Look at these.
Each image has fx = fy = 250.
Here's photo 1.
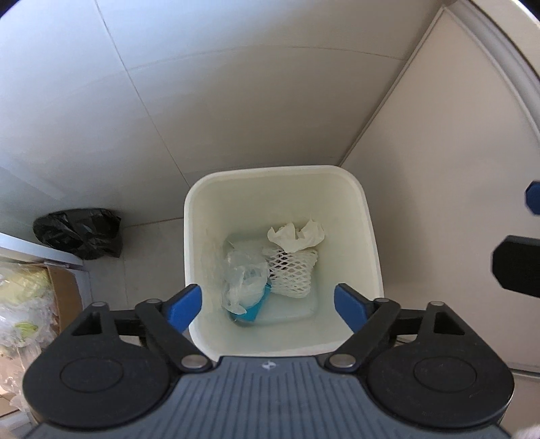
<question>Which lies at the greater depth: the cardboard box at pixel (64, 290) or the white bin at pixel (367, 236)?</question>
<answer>The cardboard box.</answer>
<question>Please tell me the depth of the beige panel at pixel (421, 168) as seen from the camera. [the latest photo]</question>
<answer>0.286 m.</answer>
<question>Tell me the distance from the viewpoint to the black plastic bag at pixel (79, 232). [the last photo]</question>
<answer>0.495 m.</answer>
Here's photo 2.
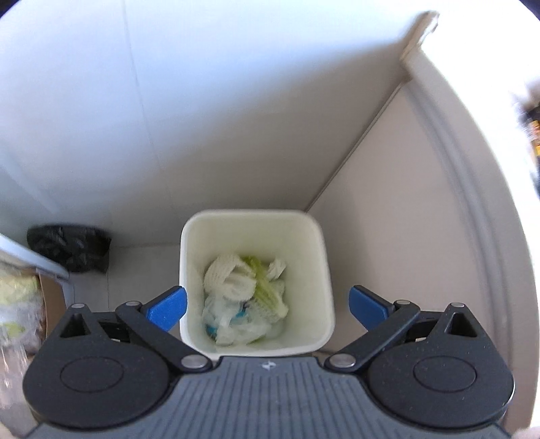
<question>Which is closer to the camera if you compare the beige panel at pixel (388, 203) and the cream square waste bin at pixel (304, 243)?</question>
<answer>The beige panel.</answer>
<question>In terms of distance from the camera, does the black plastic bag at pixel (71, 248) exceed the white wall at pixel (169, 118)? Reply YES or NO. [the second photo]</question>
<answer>YES.</answer>
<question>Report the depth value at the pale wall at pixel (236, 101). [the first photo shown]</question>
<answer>0.297 m.</answer>
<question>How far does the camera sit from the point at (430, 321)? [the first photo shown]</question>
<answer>0.070 m.</answer>
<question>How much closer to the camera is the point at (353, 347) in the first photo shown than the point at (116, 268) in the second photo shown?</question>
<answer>0.624 m.</answer>
